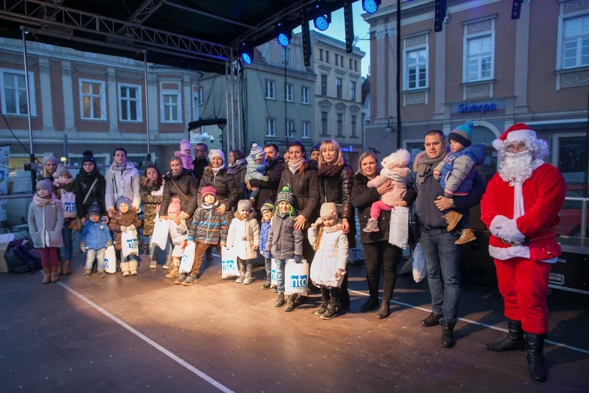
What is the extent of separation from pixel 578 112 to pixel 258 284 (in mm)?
15457

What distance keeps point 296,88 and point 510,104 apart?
22497 millimetres

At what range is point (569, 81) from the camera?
1543 centimetres

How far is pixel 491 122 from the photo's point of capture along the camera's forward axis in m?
17.5

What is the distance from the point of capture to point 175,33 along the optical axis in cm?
880

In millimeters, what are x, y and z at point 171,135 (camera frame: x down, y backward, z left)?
(-3835, -25000, 7693)

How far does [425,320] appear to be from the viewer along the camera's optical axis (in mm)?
4258

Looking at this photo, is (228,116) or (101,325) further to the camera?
(228,116)

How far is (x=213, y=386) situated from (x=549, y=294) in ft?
14.8

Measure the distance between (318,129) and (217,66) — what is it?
2925 centimetres

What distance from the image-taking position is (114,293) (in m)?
5.55

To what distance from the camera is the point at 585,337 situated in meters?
3.96

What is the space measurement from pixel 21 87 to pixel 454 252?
22.8 metres

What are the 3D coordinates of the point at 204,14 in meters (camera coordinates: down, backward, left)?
(-3.59, -7.89, 1.77)

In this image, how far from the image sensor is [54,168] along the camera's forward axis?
6.60m

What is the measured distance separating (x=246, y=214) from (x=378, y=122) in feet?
53.7

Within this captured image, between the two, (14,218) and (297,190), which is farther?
(14,218)

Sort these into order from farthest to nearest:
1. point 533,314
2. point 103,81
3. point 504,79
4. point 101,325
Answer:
point 103,81, point 504,79, point 101,325, point 533,314

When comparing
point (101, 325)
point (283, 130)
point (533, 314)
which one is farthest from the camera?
point (283, 130)

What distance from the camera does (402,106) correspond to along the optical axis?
773 inches

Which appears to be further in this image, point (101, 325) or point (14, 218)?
point (14, 218)

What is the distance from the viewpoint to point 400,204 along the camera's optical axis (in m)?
4.16

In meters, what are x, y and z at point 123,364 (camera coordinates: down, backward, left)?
(1.49, -3.53, 1.52)
